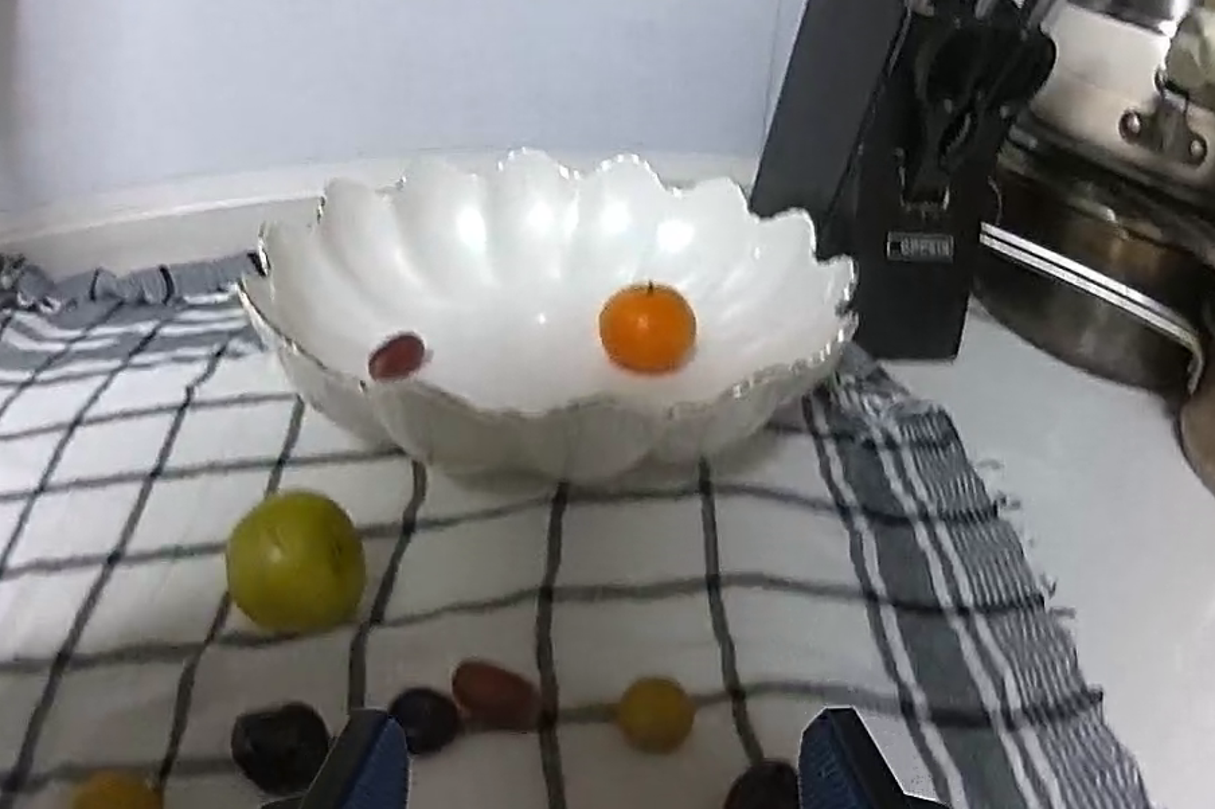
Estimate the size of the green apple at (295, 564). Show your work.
True size ≈ 4.6 cm
Edge pixels: (289, 491), (302, 633)
Size in the image = √((302 − 289)² + (633 − 491)²) = 143 px
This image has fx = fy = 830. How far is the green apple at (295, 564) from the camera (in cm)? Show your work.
Depth = focal length × true size / size in the image = 830 × 4.6 / 143 = 26.7 cm
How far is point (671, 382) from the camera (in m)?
0.390
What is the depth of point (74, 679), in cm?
24.4
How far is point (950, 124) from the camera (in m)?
0.347
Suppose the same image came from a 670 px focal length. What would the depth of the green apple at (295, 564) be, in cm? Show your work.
Depth = focal length × true size / size in the image = 670 × 4.6 / 143 = 21.6 cm
